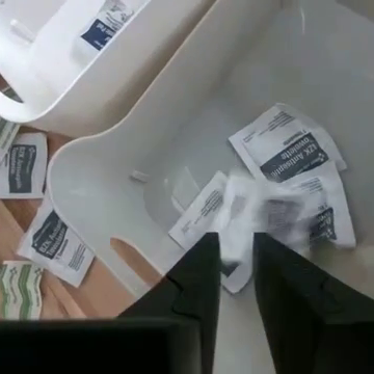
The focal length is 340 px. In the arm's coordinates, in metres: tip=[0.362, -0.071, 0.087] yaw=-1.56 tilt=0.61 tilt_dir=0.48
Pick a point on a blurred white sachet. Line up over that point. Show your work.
Blurred white sachet: at (269, 211)
Going straight down, the gripper lands at: (273, 244)
Gap right in the picture ≈ -0.001 m
Gap up in the picture ≈ 0.019 m
Picture right, in the arm's axes = (cos(yaw), sin(yaw)) = (cos(-1.56), sin(-1.56)) = (0.011, -1.000)
Picture up, in the arm's axes = (-sin(yaw), cos(yaw)) = (1.000, 0.011)
Move = gap right × picture right + gap up × picture up = -0.001 × (0.011, -1.000) + 0.019 × (1.000, 0.011) = (0.019, 0.001) m
Goal = tip + move = (0.362, -0.071) + (0.019, 0.001) = (0.381, -0.070) m
Distance to move = √(0.019² + 0.001²) = 0.019 m
Lined up already (within 0.02 m)? 0.019 < 0.02, so yes
